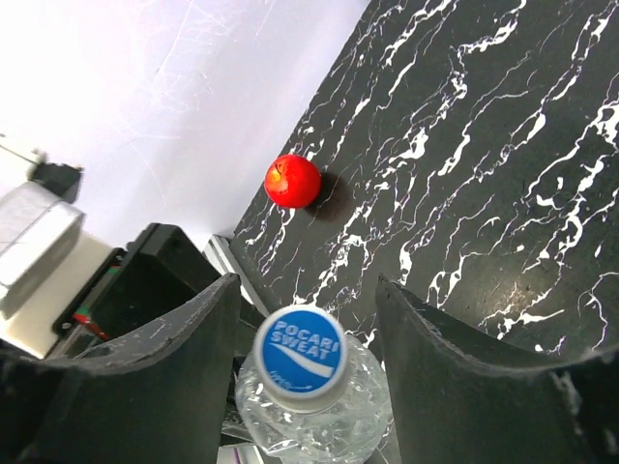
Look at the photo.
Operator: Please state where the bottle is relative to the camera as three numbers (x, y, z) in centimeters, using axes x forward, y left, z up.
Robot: (11.6, 0.0, -5.2)
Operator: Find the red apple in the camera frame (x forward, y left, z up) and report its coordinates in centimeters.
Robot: (51.8, 2.7, 7.7)
